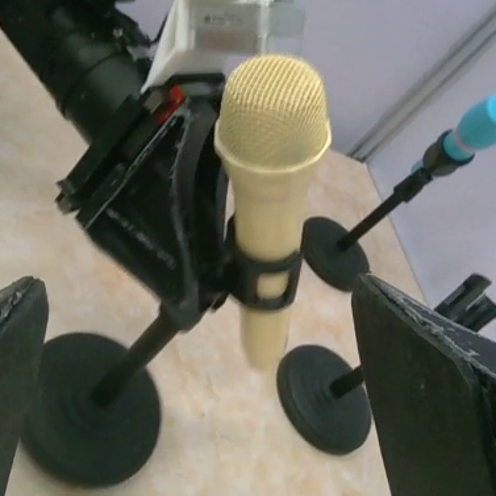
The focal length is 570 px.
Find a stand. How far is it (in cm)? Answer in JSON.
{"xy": [94, 420], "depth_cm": 39.6}
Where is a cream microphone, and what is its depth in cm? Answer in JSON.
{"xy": [271, 126], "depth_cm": 22.8}
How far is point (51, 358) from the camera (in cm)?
40.7
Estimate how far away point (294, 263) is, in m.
0.29
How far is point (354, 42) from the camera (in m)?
0.87
